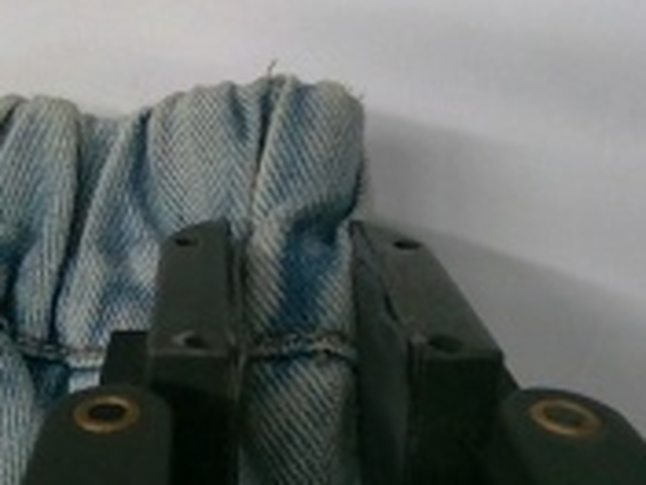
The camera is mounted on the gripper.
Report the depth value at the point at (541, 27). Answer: roughly 145 millimeters
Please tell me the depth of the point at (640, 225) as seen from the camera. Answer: roughly 127 millimeters
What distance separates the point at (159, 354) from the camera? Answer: roughly 74 millimeters
